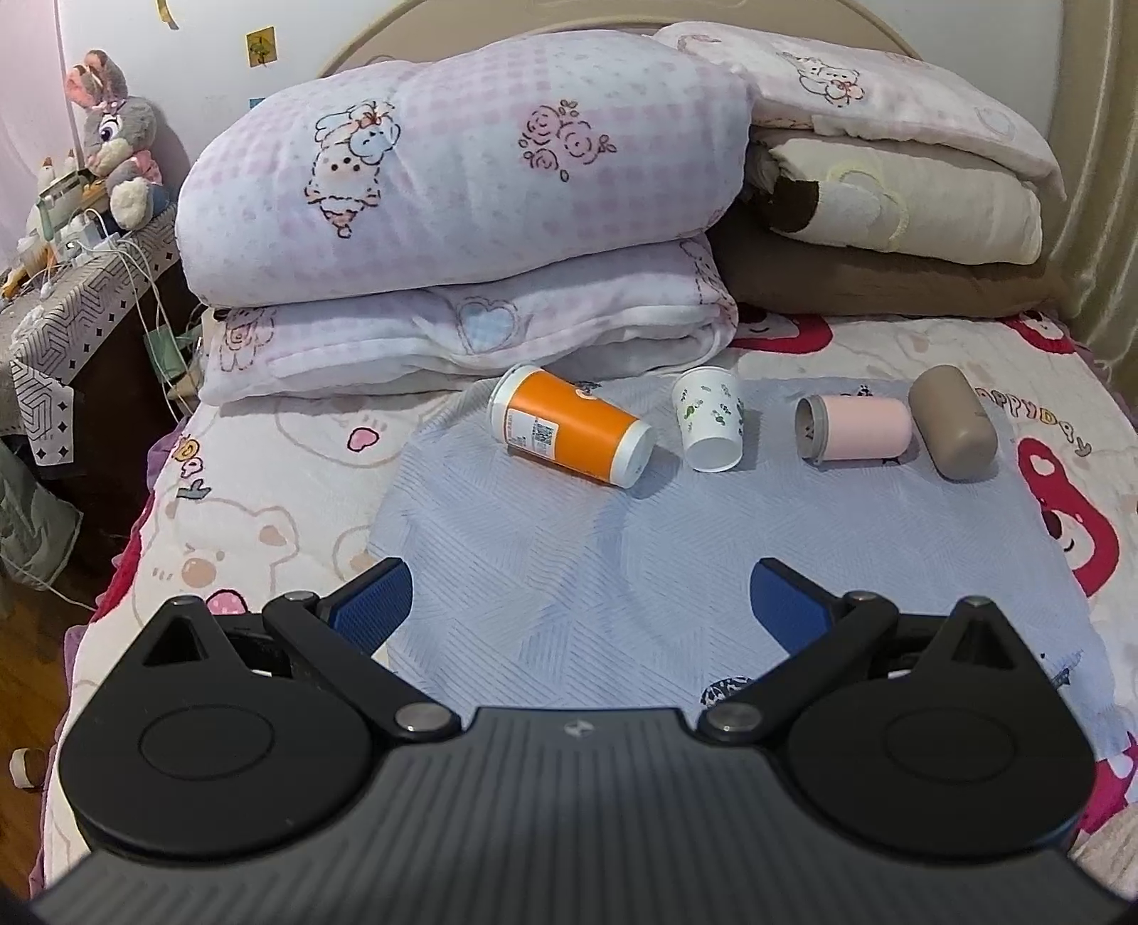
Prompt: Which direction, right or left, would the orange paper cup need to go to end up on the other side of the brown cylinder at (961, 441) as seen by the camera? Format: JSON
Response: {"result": "right"}

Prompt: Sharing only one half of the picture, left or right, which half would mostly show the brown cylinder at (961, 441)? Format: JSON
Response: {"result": "right"}

